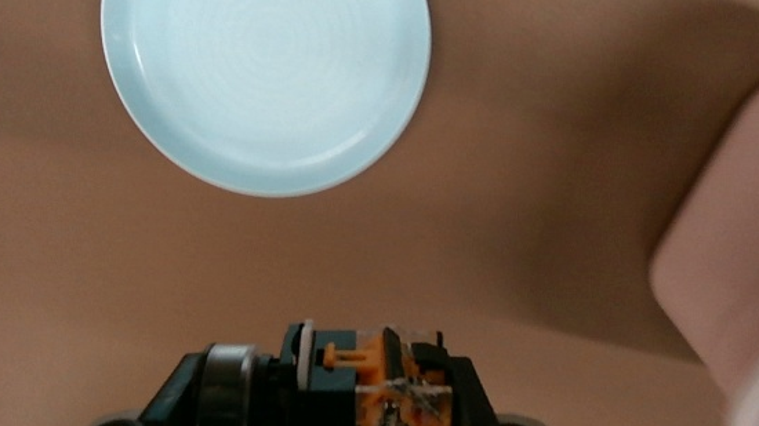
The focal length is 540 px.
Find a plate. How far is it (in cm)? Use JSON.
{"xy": [265, 14], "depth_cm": 31.1}
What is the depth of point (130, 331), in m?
0.404
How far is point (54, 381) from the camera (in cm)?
42.1
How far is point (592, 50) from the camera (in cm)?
33.1
